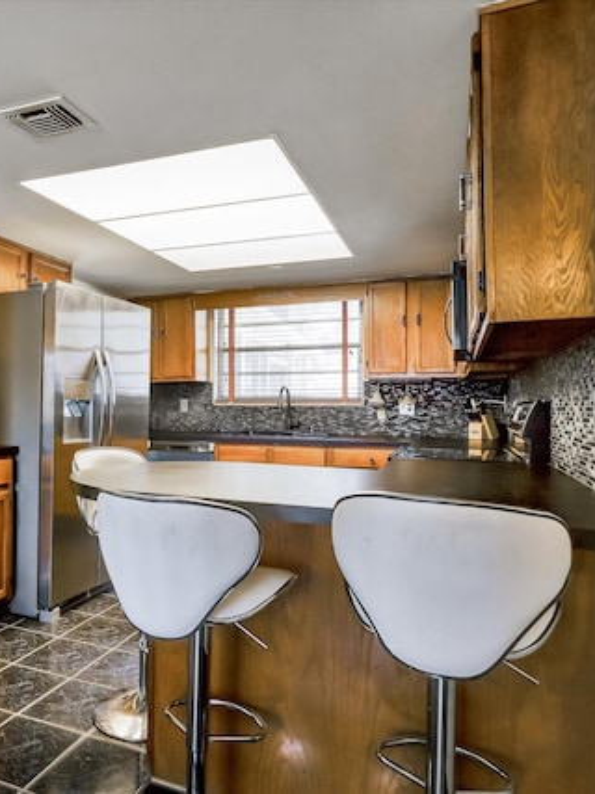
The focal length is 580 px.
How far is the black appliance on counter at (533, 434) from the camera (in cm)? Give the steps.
Edge pixels: (536, 399), (535, 468)
Actual size ≈ 28.4 cm
Apparent size = √((536 - 535)² + (468 - 399)²) = 69 px
Depth = focal length · actual size / apparent size = 580 · 28.4 / 69 = 238.7 cm
